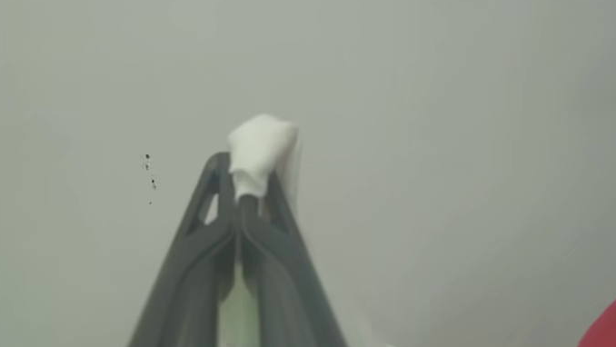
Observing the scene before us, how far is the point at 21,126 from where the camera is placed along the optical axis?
0.42 metres

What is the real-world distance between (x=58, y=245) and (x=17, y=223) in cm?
4.6

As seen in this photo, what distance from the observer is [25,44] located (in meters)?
0.42

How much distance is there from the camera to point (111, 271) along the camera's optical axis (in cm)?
45.8

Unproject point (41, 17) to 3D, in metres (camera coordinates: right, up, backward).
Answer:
(-0.280, 0.164, -0.427)

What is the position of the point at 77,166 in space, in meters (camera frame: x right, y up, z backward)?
(-0.241, 0.006, -0.445)

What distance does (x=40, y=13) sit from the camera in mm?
426

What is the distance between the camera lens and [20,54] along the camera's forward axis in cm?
42.0

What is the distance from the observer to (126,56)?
1.510ft

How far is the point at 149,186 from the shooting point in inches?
18.85

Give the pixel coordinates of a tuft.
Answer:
(262, 144)

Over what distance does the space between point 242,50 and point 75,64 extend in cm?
18.7

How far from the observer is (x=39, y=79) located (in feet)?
1.40
